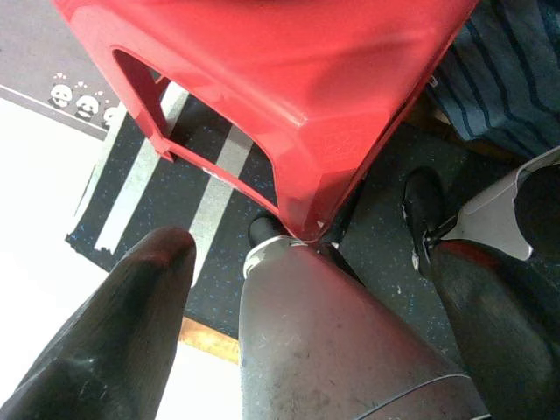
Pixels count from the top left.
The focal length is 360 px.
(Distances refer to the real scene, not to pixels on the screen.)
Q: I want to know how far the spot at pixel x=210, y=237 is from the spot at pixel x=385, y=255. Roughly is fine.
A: 32 cm
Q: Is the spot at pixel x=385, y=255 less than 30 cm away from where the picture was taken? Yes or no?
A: No
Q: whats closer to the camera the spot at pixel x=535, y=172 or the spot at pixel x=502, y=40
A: The spot at pixel x=535, y=172
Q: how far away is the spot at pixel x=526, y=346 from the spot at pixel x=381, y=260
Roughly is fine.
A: 61 cm
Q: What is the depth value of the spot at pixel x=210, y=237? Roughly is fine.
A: 63 cm
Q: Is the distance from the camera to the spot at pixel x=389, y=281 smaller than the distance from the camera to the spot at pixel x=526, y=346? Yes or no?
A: No
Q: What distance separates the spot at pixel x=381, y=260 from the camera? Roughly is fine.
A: 65 cm
